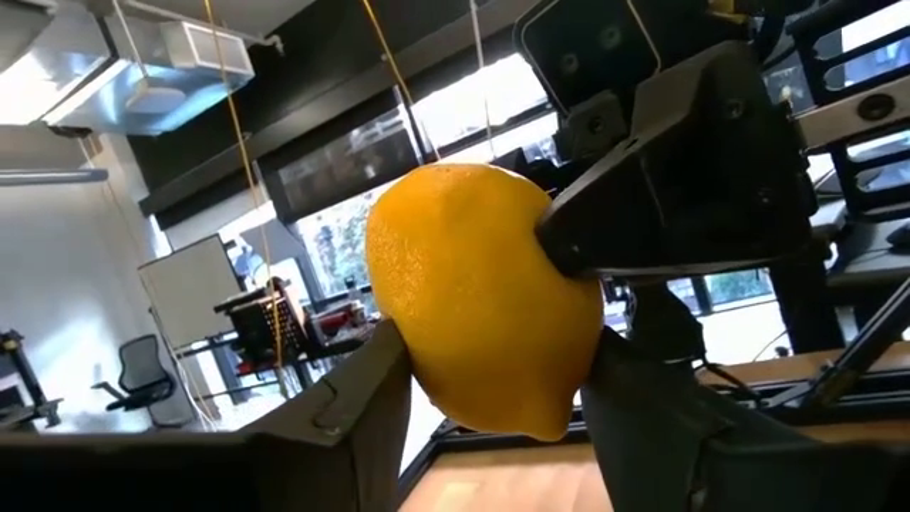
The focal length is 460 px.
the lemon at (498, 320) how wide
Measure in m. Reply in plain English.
A gripper closing on the lemon at (498, 320) needs an opening of about 0.032 meters.
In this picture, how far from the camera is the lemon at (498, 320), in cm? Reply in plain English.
Measured from the camera, the lemon at (498, 320) is 8.6 centimeters away.
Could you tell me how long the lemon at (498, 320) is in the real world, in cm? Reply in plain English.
The longest measurement of the lemon at (498, 320) is around 6.2 centimeters.
